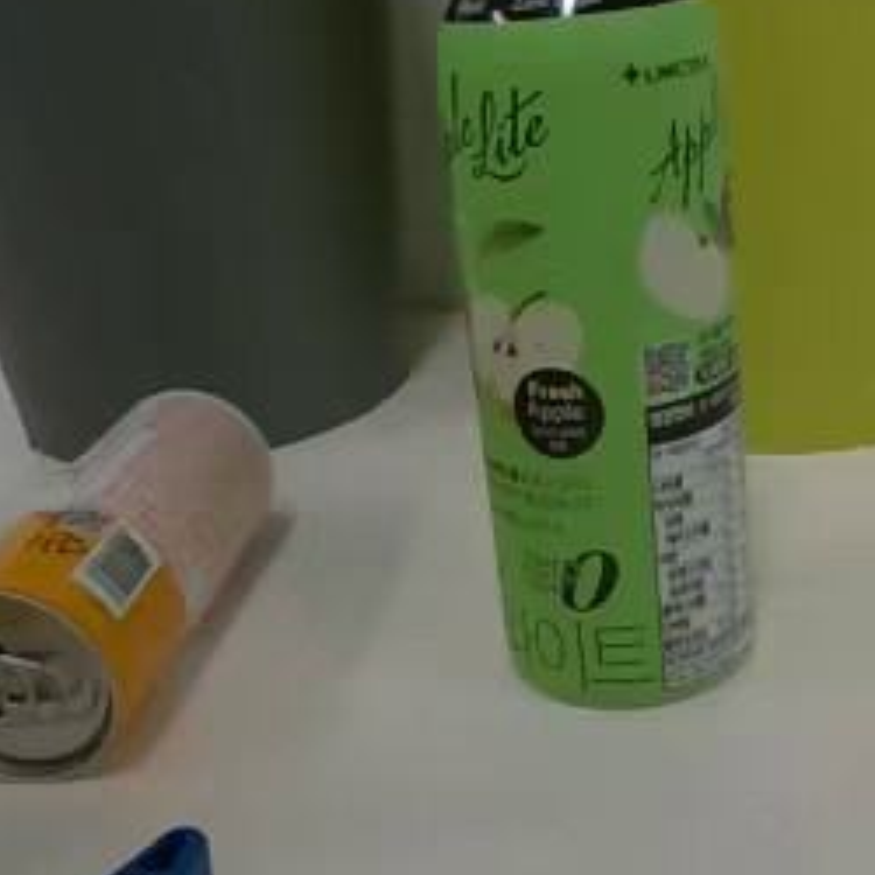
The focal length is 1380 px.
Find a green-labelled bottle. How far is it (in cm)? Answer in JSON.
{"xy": [589, 285], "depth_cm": 29.0}
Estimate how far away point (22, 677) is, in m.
0.32
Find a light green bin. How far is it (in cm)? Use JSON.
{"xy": [820, 54], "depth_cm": 40.7}
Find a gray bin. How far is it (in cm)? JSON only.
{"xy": [169, 92], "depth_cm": 44.7}
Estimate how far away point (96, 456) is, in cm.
38.0
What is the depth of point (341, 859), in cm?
29.4
